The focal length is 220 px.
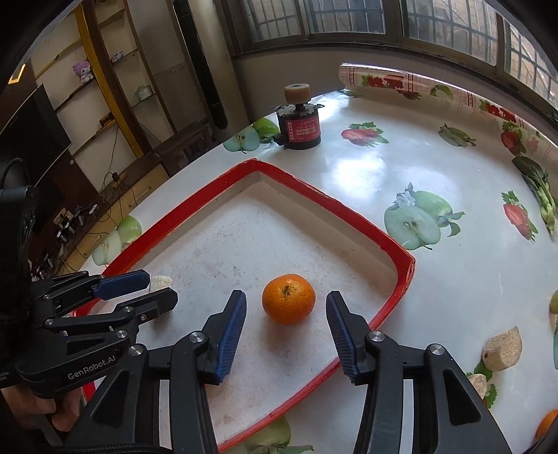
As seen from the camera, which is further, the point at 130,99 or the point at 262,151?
the point at 130,99

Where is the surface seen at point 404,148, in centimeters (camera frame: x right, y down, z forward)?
(17.2, -13.1, 25.3)

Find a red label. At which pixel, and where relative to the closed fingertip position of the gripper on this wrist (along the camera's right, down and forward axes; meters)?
[302,129], offset (0.022, -0.185, 0.132)

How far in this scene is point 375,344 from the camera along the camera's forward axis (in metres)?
0.072

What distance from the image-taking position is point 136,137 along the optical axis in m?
1.373

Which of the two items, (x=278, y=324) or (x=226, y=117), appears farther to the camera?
(x=226, y=117)

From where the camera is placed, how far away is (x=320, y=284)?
0.531 ft

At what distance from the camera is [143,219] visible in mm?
240

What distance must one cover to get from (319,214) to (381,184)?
8.7cm

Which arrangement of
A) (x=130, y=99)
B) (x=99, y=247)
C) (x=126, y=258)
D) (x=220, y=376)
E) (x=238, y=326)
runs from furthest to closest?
(x=130, y=99) → (x=99, y=247) → (x=126, y=258) → (x=238, y=326) → (x=220, y=376)

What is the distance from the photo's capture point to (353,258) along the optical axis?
0.558ft

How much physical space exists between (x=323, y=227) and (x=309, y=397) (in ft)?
0.467

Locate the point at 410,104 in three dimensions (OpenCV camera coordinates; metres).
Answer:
(0.269, -0.290, 0.331)

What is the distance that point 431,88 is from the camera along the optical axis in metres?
0.251

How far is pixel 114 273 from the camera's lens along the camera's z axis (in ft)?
0.604

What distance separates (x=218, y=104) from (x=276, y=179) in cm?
173.5

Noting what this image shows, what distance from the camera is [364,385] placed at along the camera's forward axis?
113 millimetres

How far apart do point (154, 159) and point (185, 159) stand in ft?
1.152

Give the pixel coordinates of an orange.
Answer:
(548, 423)
